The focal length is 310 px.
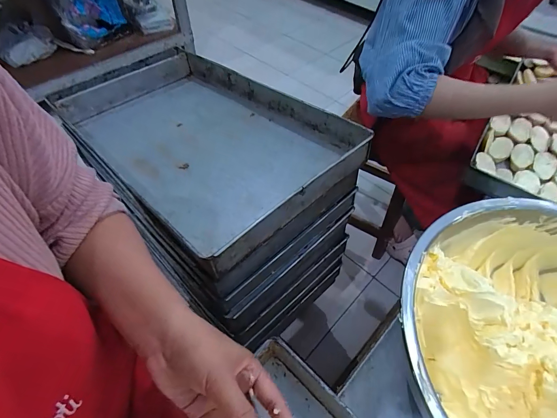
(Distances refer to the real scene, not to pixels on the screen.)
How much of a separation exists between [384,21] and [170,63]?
590 millimetres

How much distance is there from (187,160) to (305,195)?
0.936ft

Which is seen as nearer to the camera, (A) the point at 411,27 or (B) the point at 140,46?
(A) the point at 411,27

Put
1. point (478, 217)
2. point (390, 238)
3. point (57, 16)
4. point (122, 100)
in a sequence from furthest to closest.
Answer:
point (57, 16) > point (390, 238) > point (122, 100) > point (478, 217)

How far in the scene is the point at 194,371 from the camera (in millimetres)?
244

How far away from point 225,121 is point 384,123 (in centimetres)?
41.8

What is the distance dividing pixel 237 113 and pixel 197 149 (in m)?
0.156

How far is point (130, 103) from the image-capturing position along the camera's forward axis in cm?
81.9

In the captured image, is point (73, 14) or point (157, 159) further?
point (73, 14)

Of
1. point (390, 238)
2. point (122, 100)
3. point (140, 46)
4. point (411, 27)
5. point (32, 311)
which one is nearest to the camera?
point (32, 311)

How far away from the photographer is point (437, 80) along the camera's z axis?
52.9 cm

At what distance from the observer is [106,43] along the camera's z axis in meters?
2.042

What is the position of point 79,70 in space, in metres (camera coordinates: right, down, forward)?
(-1.343, -0.935, 2.098)

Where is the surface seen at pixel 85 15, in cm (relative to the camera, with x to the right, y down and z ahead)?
(-120.8, -121.1, 194.5)

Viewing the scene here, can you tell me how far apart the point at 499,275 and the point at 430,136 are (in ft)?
1.288

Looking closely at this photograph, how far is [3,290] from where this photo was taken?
19.9 cm

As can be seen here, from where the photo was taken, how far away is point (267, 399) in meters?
0.265

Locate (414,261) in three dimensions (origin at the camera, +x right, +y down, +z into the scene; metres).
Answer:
(0.161, 0.063, 0.369)

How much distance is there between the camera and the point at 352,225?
1.174 meters

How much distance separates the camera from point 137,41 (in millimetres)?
2147

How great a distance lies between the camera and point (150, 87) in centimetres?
84.0

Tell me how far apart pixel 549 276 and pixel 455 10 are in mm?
478

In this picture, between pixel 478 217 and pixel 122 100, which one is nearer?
pixel 478 217
